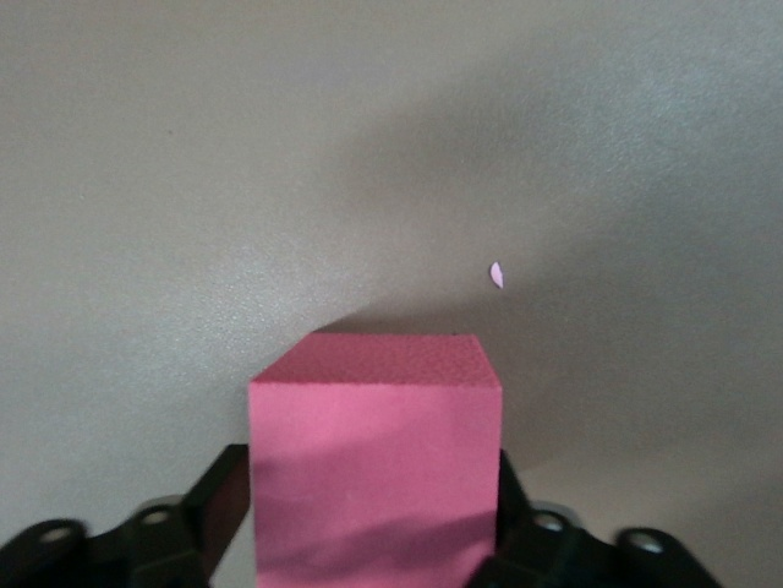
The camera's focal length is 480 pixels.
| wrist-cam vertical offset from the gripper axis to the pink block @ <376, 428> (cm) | 3.7 up |
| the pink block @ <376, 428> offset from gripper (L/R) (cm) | 0.6 to the right |
